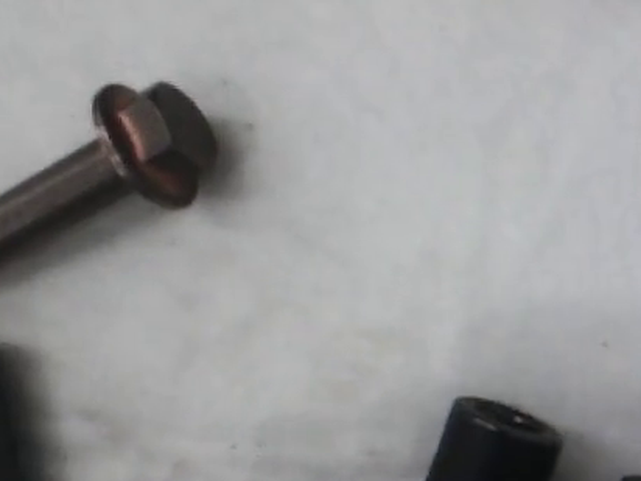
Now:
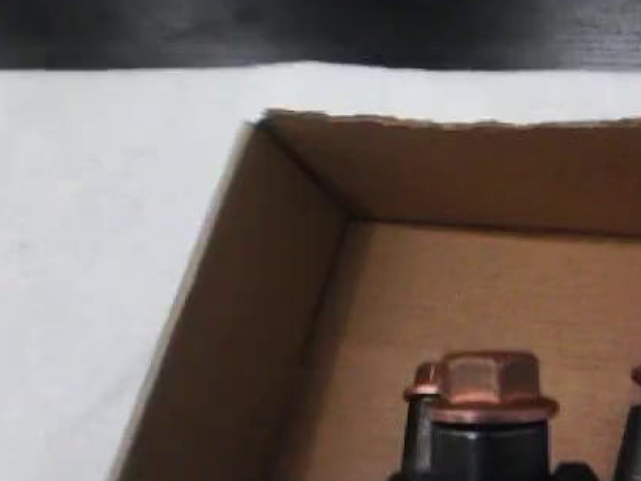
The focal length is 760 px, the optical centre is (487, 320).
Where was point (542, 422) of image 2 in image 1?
on the gripper
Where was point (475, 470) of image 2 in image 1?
moved
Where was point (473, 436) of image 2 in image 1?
moved
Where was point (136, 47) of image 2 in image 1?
out of view
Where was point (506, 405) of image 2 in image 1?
moved
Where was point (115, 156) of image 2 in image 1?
out of view
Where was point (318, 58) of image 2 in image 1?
out of view
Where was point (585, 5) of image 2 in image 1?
out of view
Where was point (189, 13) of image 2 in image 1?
out of view
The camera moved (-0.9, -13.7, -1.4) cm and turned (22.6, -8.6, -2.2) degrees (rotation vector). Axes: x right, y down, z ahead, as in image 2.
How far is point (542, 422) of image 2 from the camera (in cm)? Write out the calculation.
In image 1: it moves with the camera, so can't triangulate
Depth by eye: about 11.0 cm
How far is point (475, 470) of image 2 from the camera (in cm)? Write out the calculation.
In image 1: it moved, so can't triangulate
Depth by eye: about 10.5 cm
